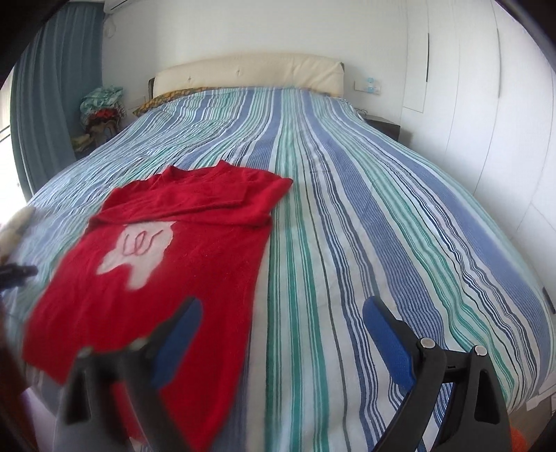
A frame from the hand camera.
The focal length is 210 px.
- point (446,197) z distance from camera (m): 0.352
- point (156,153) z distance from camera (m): 0.642
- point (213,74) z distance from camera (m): 1.303
